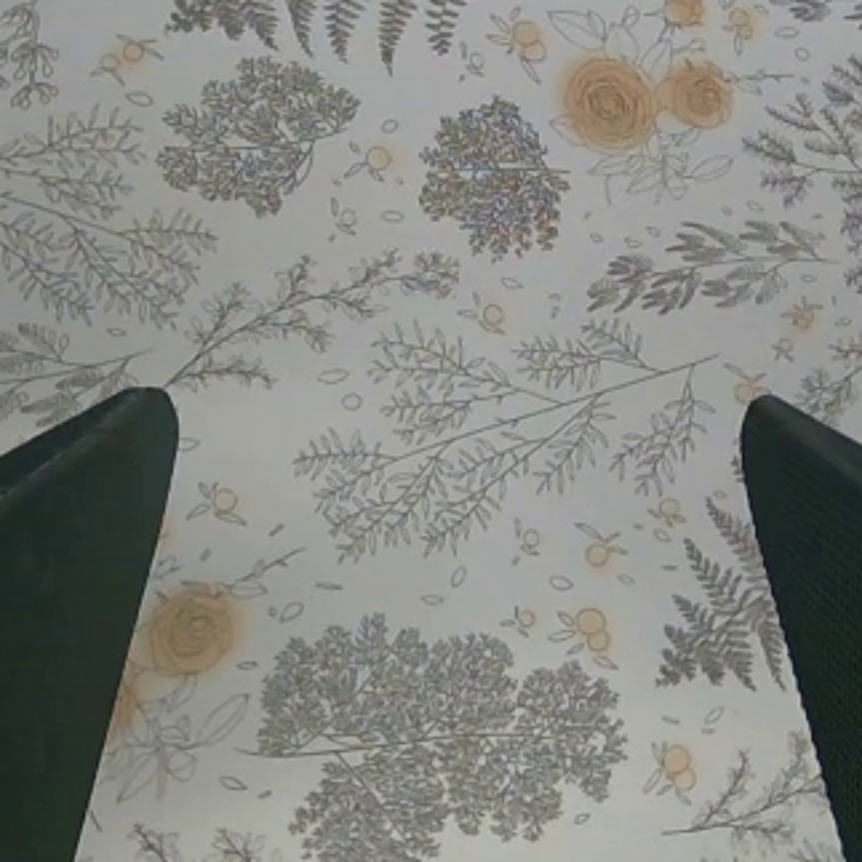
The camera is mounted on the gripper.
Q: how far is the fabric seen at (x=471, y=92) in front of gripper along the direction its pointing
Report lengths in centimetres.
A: 23.6 cm or so.
